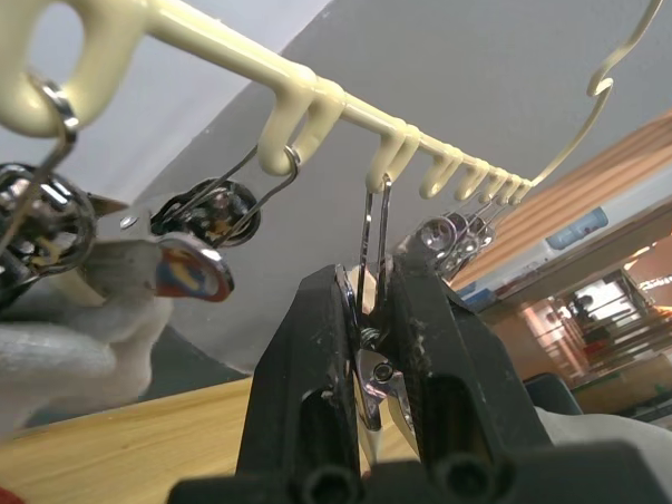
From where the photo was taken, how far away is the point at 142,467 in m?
0.276

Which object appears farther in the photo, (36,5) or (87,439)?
(87,439)

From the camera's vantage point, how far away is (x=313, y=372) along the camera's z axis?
67 millimetres

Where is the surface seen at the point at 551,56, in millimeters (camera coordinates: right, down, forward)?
(321, -292, 653)

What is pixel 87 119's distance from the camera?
0.254 feet

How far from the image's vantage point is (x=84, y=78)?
0.240ft

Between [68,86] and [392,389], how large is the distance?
82 mm

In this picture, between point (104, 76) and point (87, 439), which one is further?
point (87, 439)

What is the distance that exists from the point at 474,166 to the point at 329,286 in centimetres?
8.8

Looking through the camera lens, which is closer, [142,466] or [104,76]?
[104,76]

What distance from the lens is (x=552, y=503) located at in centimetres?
4.5

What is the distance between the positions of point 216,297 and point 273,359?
0.122ft

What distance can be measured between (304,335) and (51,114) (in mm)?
56

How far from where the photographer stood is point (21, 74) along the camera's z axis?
0.069 m

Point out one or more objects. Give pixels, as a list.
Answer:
- clip [373,370]

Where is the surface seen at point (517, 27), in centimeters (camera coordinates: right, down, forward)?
(28.3, -34.9, 68.0)

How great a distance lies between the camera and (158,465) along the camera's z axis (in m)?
0.286

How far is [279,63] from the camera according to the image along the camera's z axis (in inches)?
3.19
